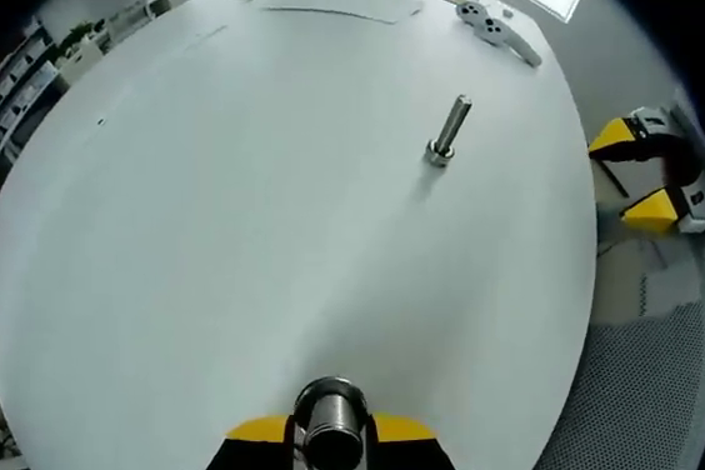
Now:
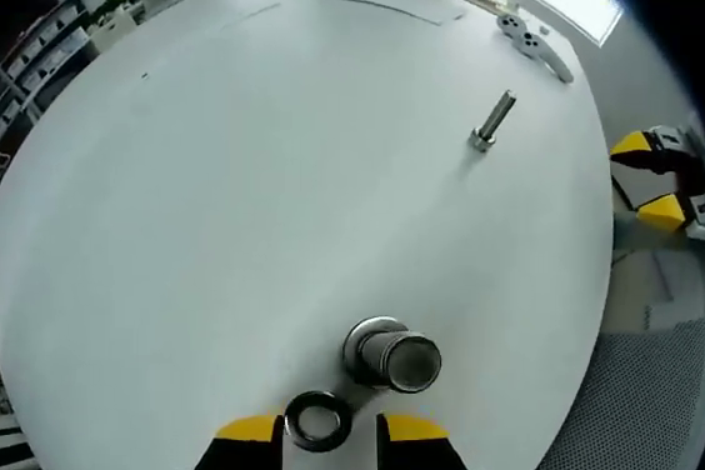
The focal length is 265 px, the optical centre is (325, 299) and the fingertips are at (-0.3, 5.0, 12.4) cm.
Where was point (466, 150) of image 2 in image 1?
[423, 168]
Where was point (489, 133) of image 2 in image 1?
[445, 146]
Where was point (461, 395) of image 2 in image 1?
[453, 397]
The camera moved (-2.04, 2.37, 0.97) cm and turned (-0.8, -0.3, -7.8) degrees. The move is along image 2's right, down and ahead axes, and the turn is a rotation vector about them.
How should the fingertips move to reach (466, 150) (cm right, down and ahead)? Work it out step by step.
Same point in image 1: (423, 168)
Lens distortion: too large to triangulate
Estimated depth ≈ 15.9 cm
Right of the camera ≈ 10.9 cm
Down from the camera ≈ -11.4 cm
Offset = (right, down, depth) - fingertips = (10.9, -11.4, 15.9) - (-0.3, 5.0, 12.4) = (11.2, -16.4, 3.5) cm
Would closing now pinch that exact spot? no
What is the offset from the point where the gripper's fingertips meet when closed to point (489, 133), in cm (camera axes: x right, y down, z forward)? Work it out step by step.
Same point in image 1: (445, 146)
Lens distortion: too large to triangulate
Estimated depth ≈ 14.0 cm
Right of the camera ≈ 12.2 cm
Down from the camera ≈ -12.4 cm
Offset = (right, down, depth) - fingertips = (12.2, -12.4, 14.0) - (-0.3, 5.0, 12.4) = (12.5, -17.4, 1.6) cm
Would closing now pinch that exact spot? no
